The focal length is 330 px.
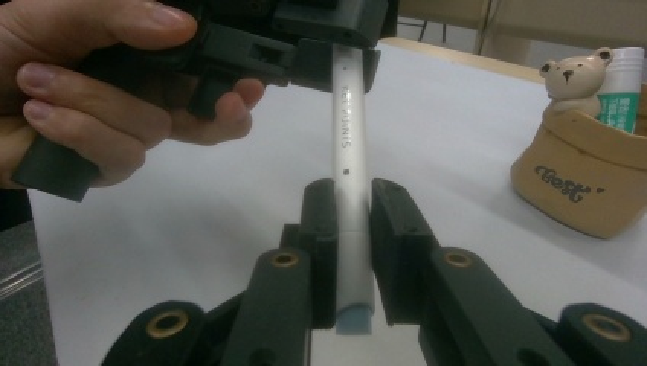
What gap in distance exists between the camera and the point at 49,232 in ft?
0.84

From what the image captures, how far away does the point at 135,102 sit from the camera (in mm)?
152

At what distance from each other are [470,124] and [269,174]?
0.21m

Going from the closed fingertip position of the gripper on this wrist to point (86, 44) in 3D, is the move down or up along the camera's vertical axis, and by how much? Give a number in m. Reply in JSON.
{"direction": "up", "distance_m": 0.065}

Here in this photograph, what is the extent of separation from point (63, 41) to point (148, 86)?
0.125ft

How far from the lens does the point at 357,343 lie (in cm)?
17.5

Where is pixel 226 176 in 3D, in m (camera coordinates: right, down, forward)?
(-0.086, -0.006, 0.295)

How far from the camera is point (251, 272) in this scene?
0.21 meters

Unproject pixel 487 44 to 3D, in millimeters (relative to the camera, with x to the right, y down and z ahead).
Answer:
(789, -662, 1581)

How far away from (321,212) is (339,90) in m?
0.05

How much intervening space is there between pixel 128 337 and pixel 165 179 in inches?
10.79

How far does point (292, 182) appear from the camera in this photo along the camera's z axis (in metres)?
0.28

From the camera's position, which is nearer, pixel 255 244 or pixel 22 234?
pixel 255 244

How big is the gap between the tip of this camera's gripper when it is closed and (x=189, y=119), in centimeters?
11.0

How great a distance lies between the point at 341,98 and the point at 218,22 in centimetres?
8.8

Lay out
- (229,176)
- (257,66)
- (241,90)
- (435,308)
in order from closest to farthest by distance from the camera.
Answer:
(435,308) < (257,66) < (241,90) < (229,176)

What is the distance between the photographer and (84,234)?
0.25 metres

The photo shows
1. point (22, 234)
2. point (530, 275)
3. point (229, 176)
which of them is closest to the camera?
point (530, 275)

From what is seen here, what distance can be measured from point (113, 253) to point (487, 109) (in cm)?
37.0

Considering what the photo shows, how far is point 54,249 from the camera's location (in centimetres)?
24.2

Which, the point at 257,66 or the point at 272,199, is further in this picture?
the point at 272,199

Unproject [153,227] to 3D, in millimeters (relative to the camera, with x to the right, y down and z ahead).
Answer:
(-129, 34, 252)

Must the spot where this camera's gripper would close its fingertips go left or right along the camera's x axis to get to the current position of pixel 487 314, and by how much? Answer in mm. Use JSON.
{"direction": "right", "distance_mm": 16}

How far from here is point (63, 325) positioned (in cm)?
19.5

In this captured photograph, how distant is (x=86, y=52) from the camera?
5.74 inches

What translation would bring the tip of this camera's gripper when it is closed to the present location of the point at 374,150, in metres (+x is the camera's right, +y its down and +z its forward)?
(0.040, -0.037, 0.199)

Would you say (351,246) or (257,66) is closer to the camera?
(351,246)
